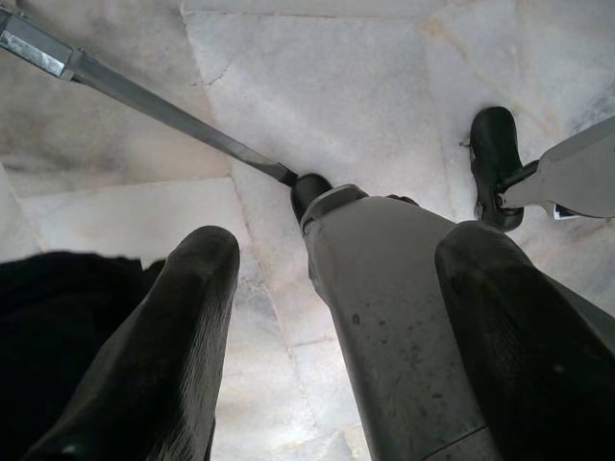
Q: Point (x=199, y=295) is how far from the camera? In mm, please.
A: 68 mm
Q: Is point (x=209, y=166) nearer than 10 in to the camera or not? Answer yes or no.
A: No
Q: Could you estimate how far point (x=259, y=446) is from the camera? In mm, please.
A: 672 mm
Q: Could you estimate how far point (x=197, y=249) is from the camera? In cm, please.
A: 8.4 cm
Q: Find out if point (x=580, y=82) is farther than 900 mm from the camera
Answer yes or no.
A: No
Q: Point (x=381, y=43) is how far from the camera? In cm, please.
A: 54.2 cm
